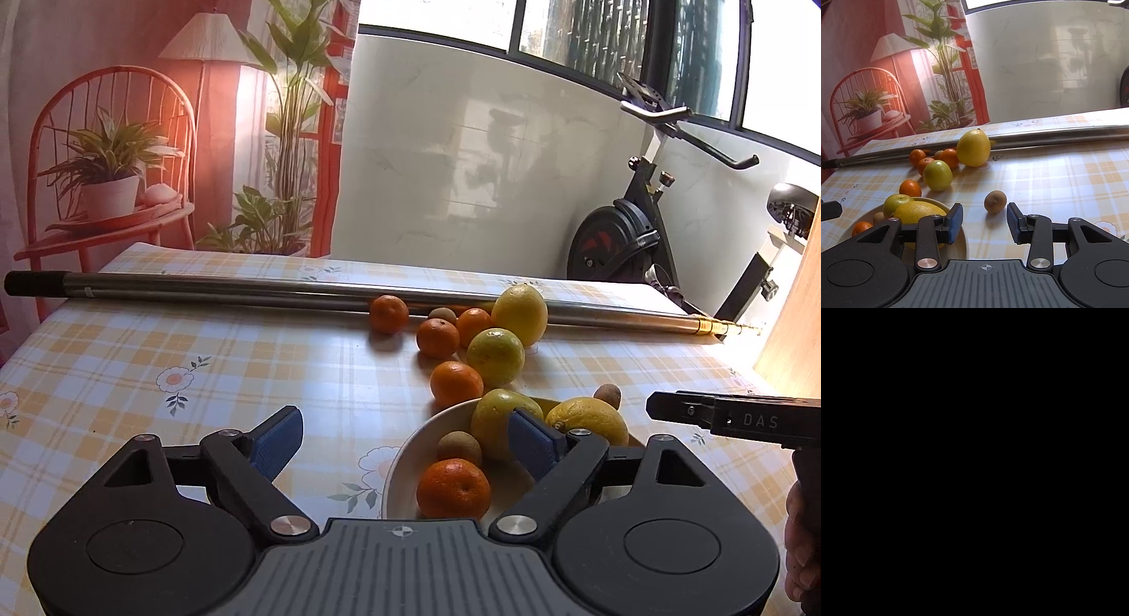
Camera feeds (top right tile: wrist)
Taking depth into account, the counter at (1083,188) and the spot at pixel (864,31) are 110.0 cm apart.
Relative to the camera, the counter at (1083,188) sits at a depth of 21.6 cm.
Going straight from the spot at pixel (961,112) to the kiwi at (995,201) covers 99.5 cm.
